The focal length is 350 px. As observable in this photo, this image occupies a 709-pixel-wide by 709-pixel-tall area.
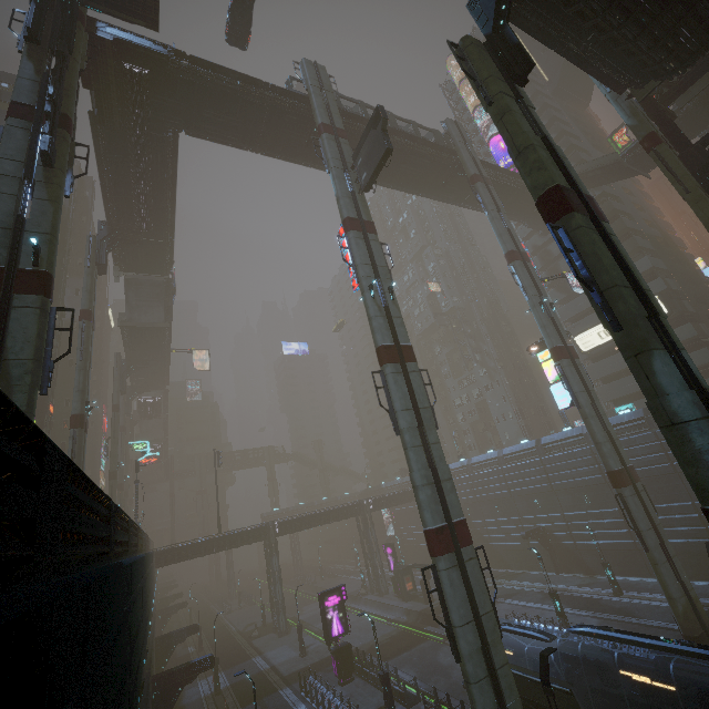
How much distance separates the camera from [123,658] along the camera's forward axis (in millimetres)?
6070

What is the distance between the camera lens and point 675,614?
66.8 ft

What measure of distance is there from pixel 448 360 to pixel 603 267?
2612 inches

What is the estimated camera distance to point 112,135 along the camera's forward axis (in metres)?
27.1

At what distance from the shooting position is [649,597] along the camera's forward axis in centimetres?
2831

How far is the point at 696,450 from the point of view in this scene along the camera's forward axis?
7.78m

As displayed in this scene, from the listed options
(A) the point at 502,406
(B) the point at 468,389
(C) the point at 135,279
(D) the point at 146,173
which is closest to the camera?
(D) the point at 146,173

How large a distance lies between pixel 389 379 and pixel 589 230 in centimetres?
1064

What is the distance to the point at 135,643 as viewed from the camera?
901 cm

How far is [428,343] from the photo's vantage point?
262ft

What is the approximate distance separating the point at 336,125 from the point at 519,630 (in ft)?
109

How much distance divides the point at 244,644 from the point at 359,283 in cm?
4438

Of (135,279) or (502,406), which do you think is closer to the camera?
(135,279)

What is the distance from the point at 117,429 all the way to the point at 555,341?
52710mm

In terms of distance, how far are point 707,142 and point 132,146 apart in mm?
38124

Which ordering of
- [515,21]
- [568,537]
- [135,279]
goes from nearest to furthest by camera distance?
[515,21] → [568,537] → [135,279]

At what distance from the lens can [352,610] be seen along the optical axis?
4666 centimetres

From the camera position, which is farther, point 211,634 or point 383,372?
point 211,634

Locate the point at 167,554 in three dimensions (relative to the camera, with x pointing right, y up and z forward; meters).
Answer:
(-20.40, -21.86, 38.75)

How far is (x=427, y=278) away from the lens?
259 ft

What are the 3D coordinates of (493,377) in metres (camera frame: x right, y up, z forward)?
(25.12, -4.10, 64.06)

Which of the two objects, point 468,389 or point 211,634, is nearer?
point 211,634

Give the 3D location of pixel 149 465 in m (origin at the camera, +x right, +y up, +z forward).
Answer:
(-45.07, -24.42, 77.75)
